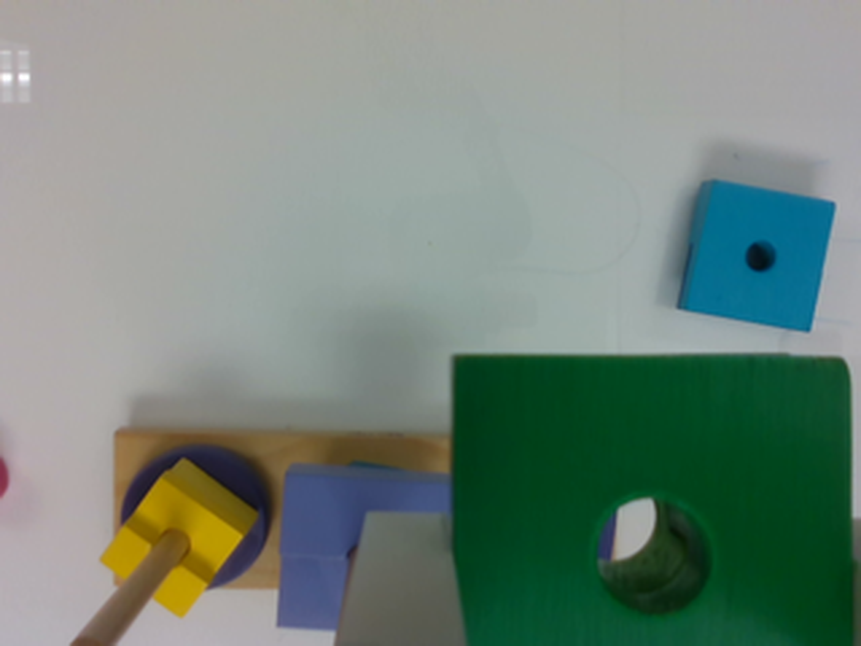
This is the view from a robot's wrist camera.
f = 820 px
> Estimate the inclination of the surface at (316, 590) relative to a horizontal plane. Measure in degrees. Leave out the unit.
16
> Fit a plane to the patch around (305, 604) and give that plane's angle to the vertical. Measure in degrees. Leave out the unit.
74
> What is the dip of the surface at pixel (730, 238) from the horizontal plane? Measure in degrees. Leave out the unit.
2
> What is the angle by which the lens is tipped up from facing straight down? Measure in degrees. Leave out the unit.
4
